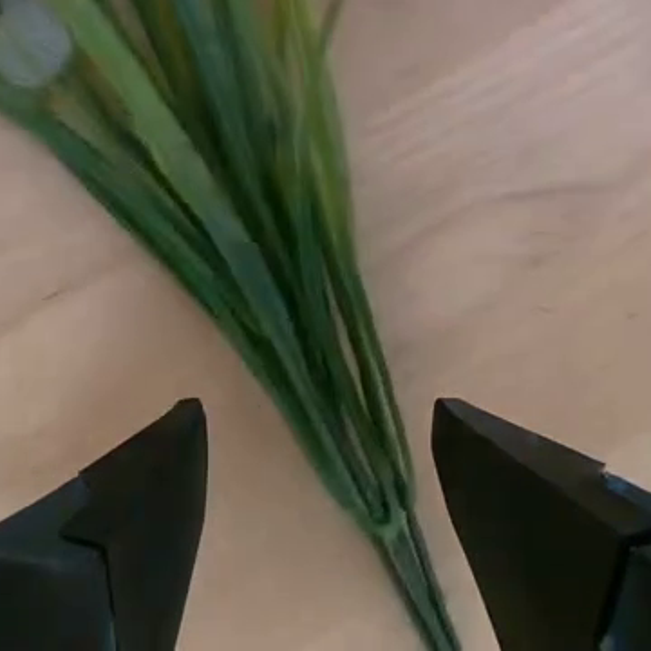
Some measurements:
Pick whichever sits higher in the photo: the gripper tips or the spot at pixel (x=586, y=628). The gripper tips are higher in the photo.
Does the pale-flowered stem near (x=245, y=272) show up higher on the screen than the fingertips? Yes.
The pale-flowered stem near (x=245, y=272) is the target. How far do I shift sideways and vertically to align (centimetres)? Just 1.4 cm to the left and 2.8 cm up.
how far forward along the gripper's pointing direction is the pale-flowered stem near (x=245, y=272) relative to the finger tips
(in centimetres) Something like 1.1 cm.
